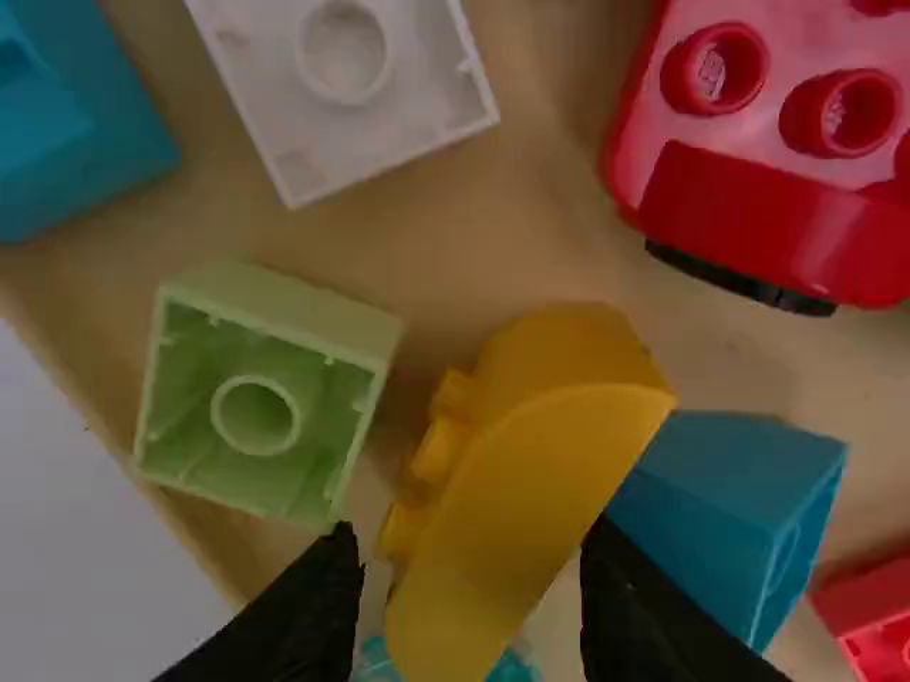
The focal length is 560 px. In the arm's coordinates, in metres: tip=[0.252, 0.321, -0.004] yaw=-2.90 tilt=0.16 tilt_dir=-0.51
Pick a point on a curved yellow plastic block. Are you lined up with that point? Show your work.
Curved yellow plastic block: pixel (526, 527)
Spot straight below the gripper: (470, 547)
Gap right in the image ≈ 0.009 m
Gap up in the image ≈ 0.015 m
Image right, in the arm's axes = (cos(yaw), sin(yaw)) = (cos(-2.90), sin(-2.90)) = (-0.971, -0.239)
Image up, in the arm's axes = (-sin(yaw), cos(yaw)) = (0.239, -0.971)
Move = gap right × image right + gap up × image up = 0.009 × (-0.971, -0.239) + 0.015 × (0.239, -0.971) = (-0.005, -0.017) m
New position = tip + move = (0.252, 0.321) + (-0.005, -0.017) = (0.247, 0.304) m
Length of the move = √((-0.005)² + (-0.017)²) = 0.018 m
Lined up (within 0.02 m)? 0.018 < 0.02, so yes
